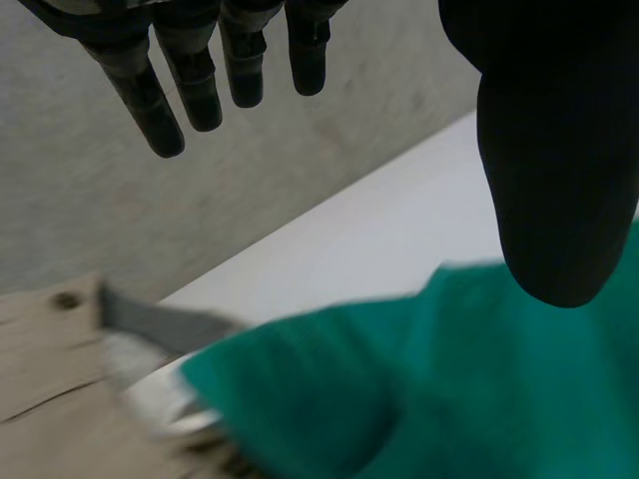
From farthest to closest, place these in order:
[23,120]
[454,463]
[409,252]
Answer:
1. [23,120]
2. [409,252]
3. [454,463]

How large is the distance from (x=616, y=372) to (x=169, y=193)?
56.7 centimetres

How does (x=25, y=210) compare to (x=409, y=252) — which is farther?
(x=25, y=210)

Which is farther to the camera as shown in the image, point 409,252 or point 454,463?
point 409,252

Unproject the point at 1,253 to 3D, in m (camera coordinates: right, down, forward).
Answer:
(-0.438, 0.015, 0.534)

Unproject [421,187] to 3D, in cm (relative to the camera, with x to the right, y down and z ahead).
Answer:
(13.6, -7.5, 52.8)

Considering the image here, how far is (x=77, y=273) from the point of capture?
0.573m

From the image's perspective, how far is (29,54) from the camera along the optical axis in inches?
19.51

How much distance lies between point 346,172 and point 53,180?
0.444 meters

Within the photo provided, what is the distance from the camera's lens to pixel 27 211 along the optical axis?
533mm

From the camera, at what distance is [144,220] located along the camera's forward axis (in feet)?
1.933

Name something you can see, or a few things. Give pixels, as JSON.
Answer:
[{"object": "green cloth", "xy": [399, 399]}]

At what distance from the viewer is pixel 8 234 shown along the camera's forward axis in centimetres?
53.1

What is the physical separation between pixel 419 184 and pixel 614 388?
0.382 m

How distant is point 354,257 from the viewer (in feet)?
1.425

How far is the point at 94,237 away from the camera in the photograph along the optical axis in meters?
0.570

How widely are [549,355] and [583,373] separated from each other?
1.9 cm

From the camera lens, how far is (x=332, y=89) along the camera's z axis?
0.646m
